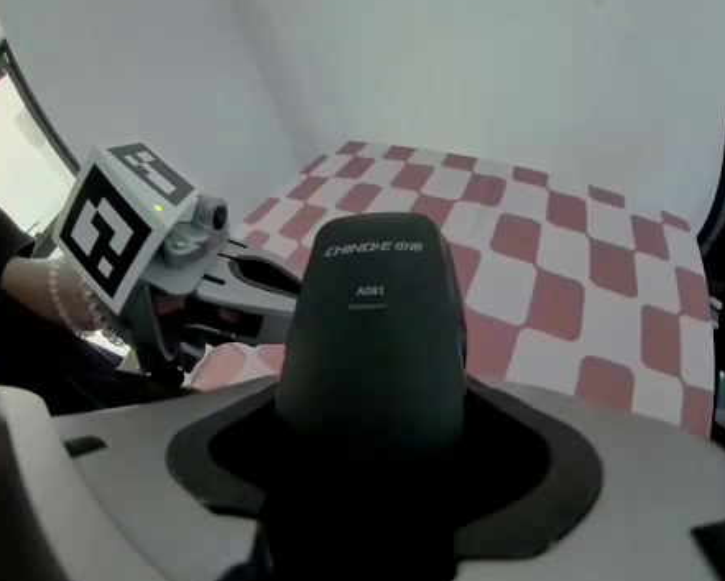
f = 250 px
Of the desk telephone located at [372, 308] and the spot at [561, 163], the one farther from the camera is the spot at [561, 163].
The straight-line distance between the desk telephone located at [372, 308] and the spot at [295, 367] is 4 cm.
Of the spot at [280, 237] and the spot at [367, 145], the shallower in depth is the spot at [280, 237].
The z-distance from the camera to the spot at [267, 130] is 126 cm.
